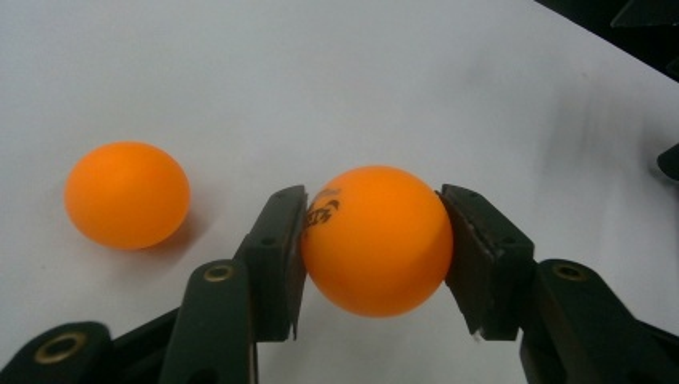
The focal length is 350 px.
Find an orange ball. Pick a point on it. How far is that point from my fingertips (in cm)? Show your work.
Where the fingertips would meet: pixel (369, 215), depth: about 11.4 cm
Orange ball: pixel (378, 231), depth: about 6.8 cm
Ahead = object depth - fingertip depth = 6.8 - 11.4 = -4.6 cm
Right of the fingertips: about -0.2 cm
Down from the fingertips: about 0.0 cm
Straight-line distance = sqrt(ahead^2 + right^2 + down^2) = sqrt((-4.6)^2 + (-0.2)^2 + 0.0^2) = 4.6 cm
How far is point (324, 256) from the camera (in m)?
0.072
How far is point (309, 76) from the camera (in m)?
0.216
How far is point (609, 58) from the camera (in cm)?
32.9
